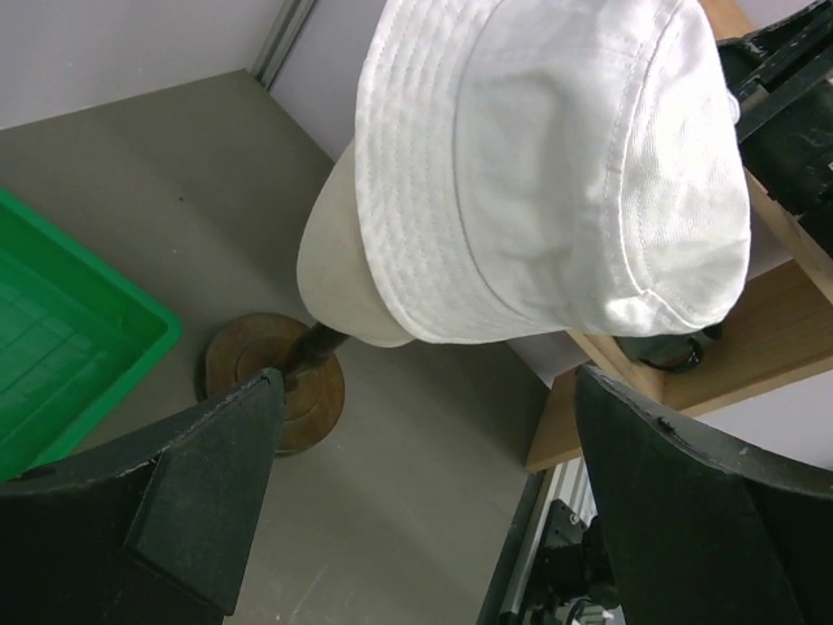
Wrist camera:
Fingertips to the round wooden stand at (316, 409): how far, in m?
0.408 m
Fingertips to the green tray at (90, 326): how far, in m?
0.425 m
